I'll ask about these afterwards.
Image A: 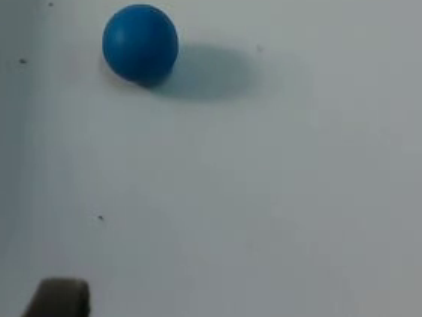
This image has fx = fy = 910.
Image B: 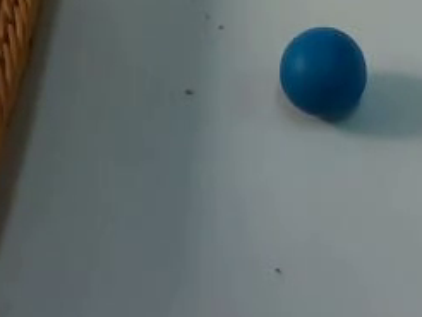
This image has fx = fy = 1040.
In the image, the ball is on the right.
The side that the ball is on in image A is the left.
